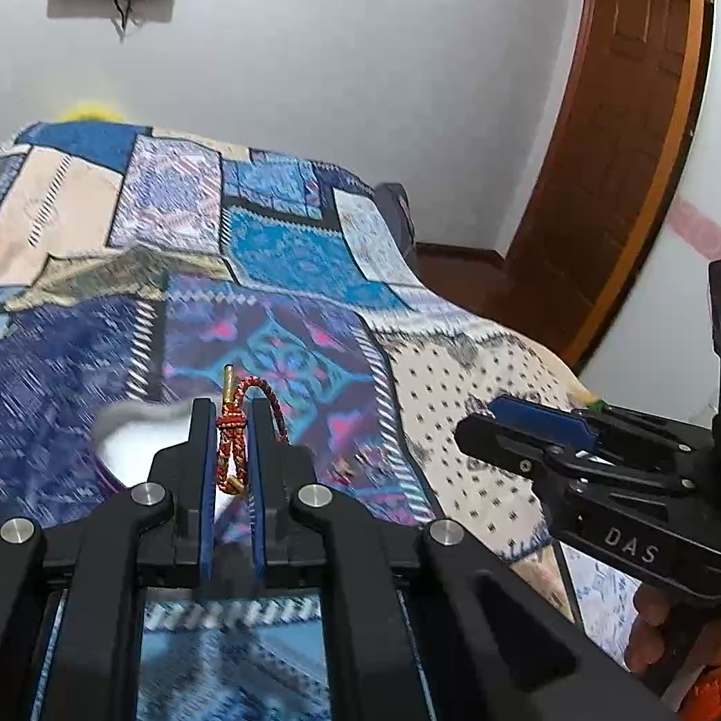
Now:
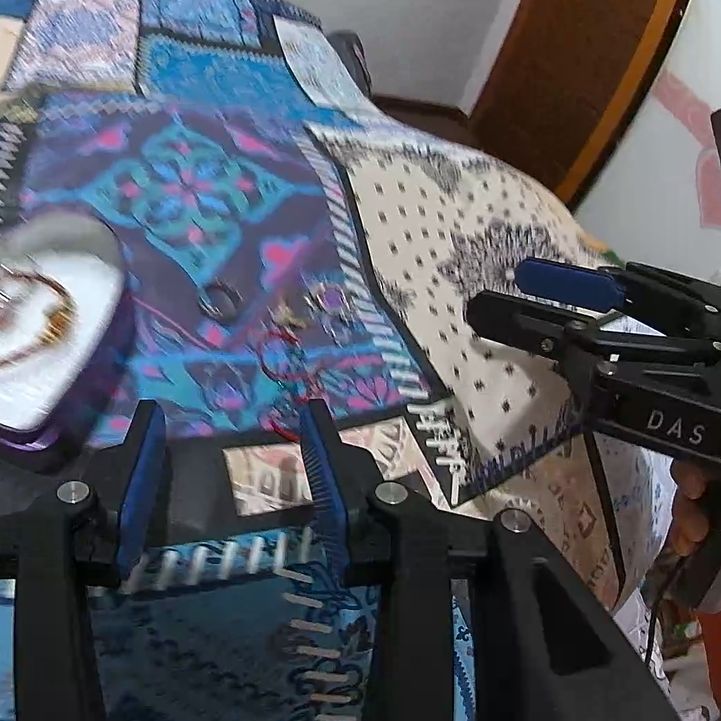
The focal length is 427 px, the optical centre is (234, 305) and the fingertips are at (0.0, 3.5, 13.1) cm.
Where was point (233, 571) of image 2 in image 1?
[274, 618]
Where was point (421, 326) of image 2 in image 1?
[434, 474]
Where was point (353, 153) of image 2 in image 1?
[395, 342]
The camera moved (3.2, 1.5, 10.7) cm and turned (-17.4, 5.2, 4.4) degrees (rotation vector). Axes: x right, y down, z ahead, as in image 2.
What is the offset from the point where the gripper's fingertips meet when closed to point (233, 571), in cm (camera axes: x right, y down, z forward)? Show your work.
Same point in image 1: (274, 618)
Lens distortion: too large to triangulate
Depth by eye ≈ 11.8 cm
Right of the camera ≈ 0.0 cm
Down from the camera ≈ 8.6 cm
From the fingertips = (right, down, depth) - fingertips = (0.0, 8.6, 11.8) - (0.0, 3.5, 13.1) = (0.0, 5.1, -1.3) cm
Would closing now pinch that exact spot? no
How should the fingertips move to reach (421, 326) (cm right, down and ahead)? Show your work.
Same point in image 1: (434, 474)
Lens distortion: too large to triangulate
Depth by eye ≈ 21.8 cm
Right of the camera ≈ 10.3 cm
Down from the camera ≈ 1.2 cm
From the fingertips = (right, down, depth) - fingertips = (10.3, 1.2, 21.8) - (0.0, 3.5, 13.1) = (10.3, -2.3, 8.7) cm
Would closing now pinch that exact spot? no
